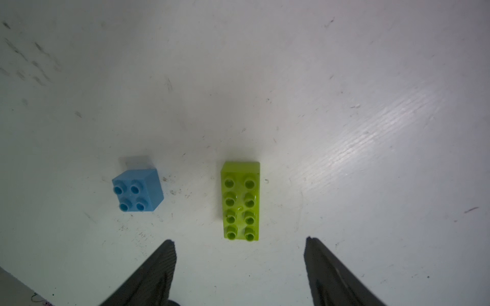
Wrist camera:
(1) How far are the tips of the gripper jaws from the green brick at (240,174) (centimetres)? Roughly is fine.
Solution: Close to 5 cm.
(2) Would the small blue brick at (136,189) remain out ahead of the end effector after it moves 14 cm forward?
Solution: No
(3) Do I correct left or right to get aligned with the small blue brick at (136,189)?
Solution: Left for the small blue brick at (136,189).
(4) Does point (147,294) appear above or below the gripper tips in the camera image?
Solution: In the camera image, point (147,294) is below the gripper tips.
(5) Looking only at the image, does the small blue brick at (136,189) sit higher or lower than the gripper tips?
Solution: In the image, the small blue brick at (136,189) appears higher than the gripper tips.
